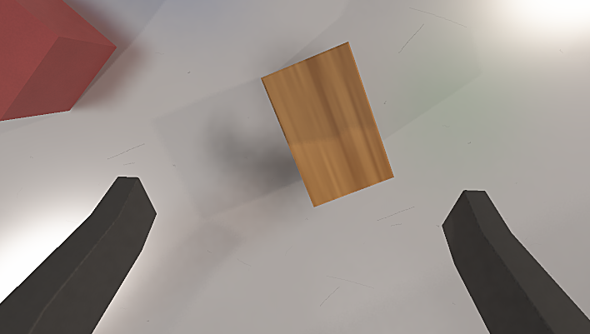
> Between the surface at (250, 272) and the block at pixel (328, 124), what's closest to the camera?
the block at pixel (328, 124)
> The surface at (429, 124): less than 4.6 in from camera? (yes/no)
no
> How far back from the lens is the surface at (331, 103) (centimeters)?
13.4 cm
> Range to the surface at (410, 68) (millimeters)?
181 mm
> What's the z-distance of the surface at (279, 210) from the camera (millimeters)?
202 mm
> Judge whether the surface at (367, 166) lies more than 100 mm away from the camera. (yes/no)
yes
